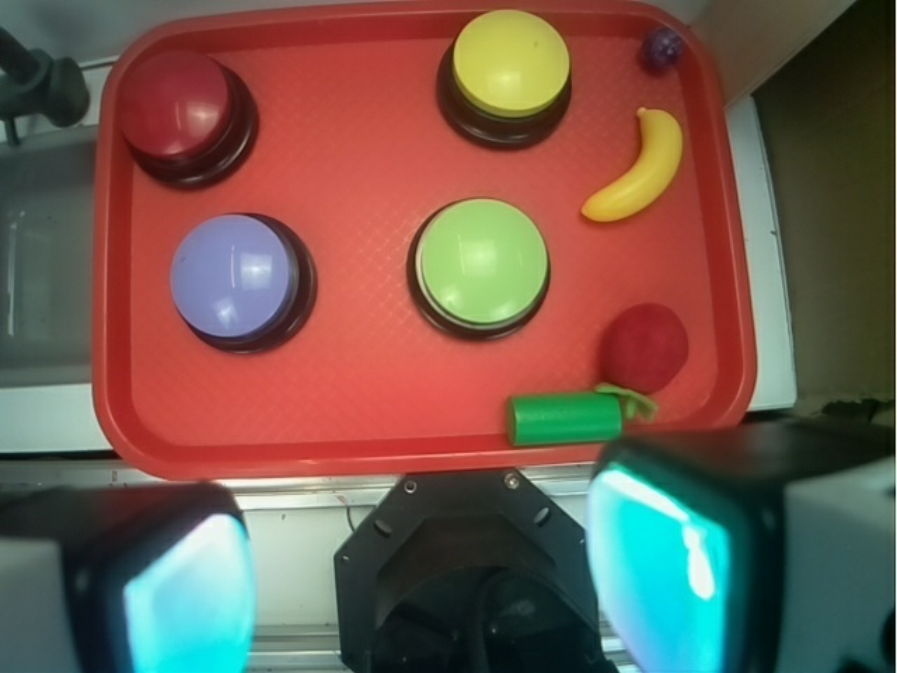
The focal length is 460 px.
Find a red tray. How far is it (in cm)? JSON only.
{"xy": [365, 421], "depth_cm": 28.7}
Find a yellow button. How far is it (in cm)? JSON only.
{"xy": [509, 63], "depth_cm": 27.0}
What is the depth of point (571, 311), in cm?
29.1
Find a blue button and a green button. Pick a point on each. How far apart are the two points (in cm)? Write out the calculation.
Blue button: at (236, 278), depth: about 25.6 cm
Green button: at (482, 261), depth: about 25.6 cm
Difference in the image plane: about 13.8 cm
Depth difference = 25.6 - 25.6 = 0.0 cm
Total distance = sqrt(difference in the image plane^2 + depth difference^2) = sqrt(13.8^2 + 0.0^2) = 13.8 cm
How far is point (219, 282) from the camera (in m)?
0.255
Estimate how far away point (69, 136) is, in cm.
30.6
